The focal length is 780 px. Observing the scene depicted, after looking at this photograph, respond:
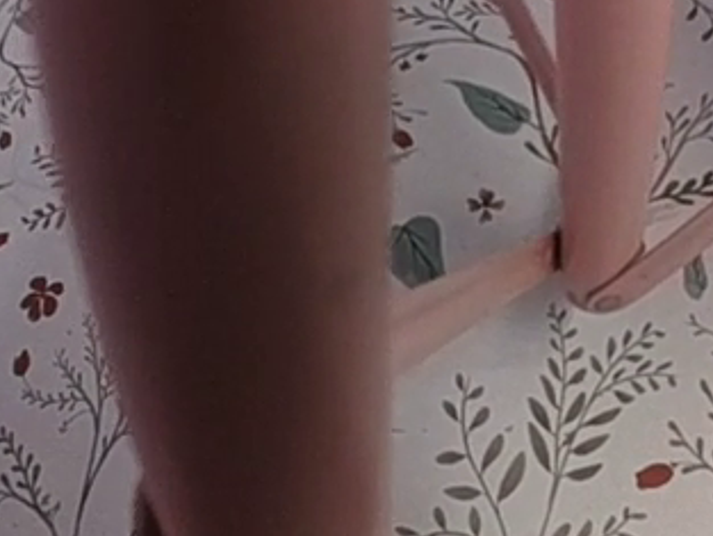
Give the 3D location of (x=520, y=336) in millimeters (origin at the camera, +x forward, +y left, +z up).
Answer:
(203, -43, -18)

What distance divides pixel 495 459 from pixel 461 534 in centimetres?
2.1

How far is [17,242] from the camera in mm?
261

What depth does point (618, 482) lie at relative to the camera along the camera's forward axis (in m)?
0.18

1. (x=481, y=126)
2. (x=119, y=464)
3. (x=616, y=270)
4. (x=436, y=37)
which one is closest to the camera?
(x=616, y=270)

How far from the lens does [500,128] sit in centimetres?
24.0

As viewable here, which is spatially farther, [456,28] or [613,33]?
[456,28]

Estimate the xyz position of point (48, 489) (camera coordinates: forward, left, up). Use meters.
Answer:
(0.211, 0.091, -0.064)

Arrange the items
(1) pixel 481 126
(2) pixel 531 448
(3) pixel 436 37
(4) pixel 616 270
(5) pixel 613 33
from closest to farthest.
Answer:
(5) pixel 613 33 < (4) pixel 616 270 < (2) pixel 531 448 < (1) pixel 481 126 < (3) pixel 436 37

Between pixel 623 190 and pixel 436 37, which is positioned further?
pixel 436 37

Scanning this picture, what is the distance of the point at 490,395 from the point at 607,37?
0.11 meters

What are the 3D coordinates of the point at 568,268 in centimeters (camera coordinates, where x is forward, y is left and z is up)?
(16.6, -4.6, 0.0)

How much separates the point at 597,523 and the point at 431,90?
0.490 feet

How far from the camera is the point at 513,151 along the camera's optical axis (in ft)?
0.77

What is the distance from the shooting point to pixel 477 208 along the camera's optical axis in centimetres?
22.7

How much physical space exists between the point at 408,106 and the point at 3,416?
6.50 inches

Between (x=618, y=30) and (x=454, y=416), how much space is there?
118mm

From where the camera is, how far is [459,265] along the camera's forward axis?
0.22m

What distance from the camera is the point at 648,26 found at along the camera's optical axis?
0.341 ft

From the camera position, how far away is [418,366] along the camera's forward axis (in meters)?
0.21

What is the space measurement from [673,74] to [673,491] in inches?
5.45

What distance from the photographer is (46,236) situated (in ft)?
0.85
